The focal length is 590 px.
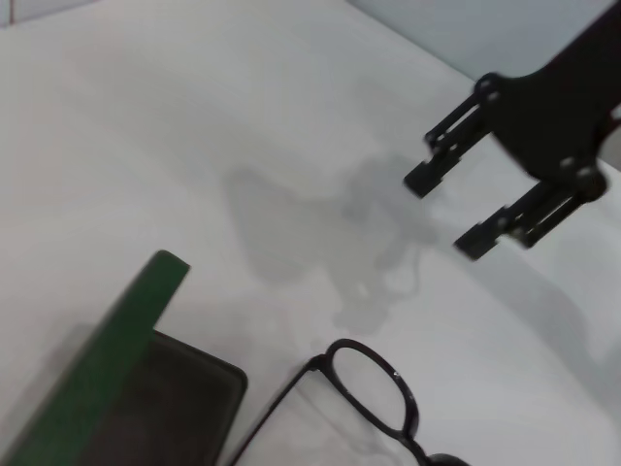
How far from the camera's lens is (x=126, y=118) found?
42.0 cm

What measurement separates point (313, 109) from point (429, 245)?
0.530 ft

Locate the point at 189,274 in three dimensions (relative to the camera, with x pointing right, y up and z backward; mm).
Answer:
(-67, -23, -347)

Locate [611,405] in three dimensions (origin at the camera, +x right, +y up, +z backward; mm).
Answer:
(210, -116, -406)

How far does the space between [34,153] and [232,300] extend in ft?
0.504

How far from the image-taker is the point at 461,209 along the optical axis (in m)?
0.498

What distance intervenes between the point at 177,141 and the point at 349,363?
0.656ft

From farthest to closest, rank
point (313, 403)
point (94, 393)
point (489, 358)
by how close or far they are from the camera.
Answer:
point (489, 358)
point (313, 403)
point (94, 393)

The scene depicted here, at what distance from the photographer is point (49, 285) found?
12.19 inches

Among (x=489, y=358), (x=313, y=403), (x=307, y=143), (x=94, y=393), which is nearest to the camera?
(x=94, y=393)

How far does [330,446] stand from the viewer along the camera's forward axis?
0.307 meters

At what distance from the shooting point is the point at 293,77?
0.541m

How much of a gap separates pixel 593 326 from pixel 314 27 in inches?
15.53

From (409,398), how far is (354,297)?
7.4 cm

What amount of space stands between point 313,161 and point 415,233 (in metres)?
0.097

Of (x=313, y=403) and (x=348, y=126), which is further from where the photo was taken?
(x=348, y=126)

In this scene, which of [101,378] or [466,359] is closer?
[101,378]

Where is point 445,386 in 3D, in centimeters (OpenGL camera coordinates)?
(8.7, -9.2, -36.2)

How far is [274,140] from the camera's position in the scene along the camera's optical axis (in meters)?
0.466

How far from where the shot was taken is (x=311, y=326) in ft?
1.164

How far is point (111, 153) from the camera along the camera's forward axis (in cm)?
39.1

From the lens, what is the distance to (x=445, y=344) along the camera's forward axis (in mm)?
386

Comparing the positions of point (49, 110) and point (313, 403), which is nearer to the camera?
point (313, 403)
